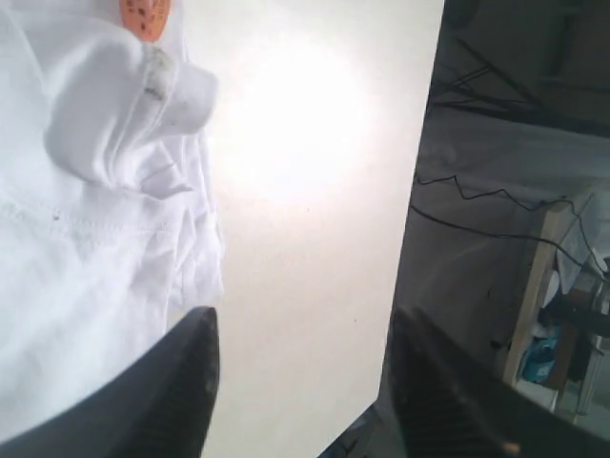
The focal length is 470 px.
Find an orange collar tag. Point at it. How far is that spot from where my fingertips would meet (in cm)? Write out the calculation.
Where the fingertips would meet: pixel (301, 334), depth: about 12.0 cm
Orange collar tag: pixel (144, 14), depth: about 18.0 cm
Forward = object depth - fingertip depth = 18.0 - 12.0 = 6.0 cm
Right of the fingertips: about -6.0 cm
Down from the fingertips: about -10.6 cm
Total distance = sqrt(forward^2 + right^2 + down^2) = sqrt(6.0^2 + (-6.0)^2 + (-10.6)^2) = 13.6 cm
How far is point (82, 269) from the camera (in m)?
0.189
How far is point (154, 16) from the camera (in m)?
0.183
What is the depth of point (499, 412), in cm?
7.3
